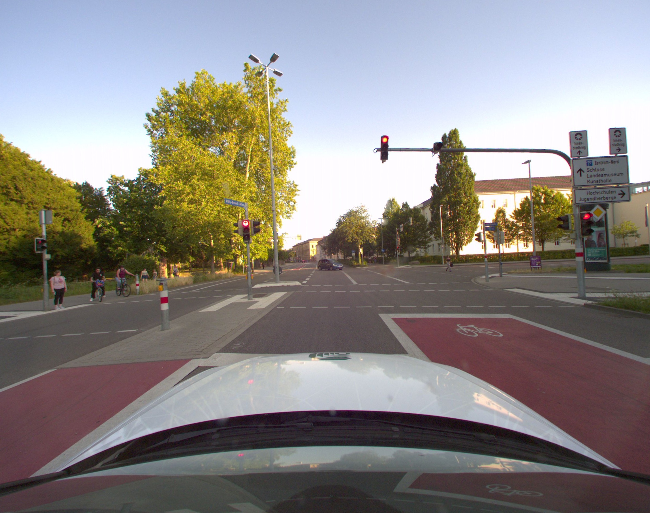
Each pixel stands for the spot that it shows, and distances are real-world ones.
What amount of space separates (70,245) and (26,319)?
24.3 metres

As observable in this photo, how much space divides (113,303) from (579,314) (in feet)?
59.4

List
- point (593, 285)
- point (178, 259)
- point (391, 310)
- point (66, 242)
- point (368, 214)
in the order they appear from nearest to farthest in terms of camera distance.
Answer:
point (391, 310) < point (593, 285) < point (66, 242) < point (368, 214) < point (178, 259)

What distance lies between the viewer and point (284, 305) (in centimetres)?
851

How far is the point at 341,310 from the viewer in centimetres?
749

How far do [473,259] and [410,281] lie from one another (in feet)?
87.3

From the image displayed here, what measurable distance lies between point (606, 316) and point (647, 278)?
10.2 m

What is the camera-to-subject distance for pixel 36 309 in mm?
11653

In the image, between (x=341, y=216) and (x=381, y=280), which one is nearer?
(x=381, y=280)

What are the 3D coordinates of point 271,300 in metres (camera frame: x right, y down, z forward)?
(-2.05, 1.66, 9.78)

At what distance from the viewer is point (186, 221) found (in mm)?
25808

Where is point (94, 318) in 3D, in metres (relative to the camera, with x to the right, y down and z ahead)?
(-7.69, 2.04, 8.49)

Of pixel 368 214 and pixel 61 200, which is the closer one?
pixel 61 200

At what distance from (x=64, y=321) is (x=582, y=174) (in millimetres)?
18195

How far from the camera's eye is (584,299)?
8.45 meters

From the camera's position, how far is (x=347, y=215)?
4549 cm

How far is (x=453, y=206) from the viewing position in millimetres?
38535

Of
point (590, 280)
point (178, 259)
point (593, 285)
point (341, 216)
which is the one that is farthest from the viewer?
point (178, 259)

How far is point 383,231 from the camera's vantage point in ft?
157

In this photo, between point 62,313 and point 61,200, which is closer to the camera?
point 62,313

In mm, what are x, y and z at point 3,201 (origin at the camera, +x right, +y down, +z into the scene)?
(-33020, -5608, 26207)

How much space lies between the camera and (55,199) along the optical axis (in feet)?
89.7

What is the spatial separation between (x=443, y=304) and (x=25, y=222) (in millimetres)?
36587
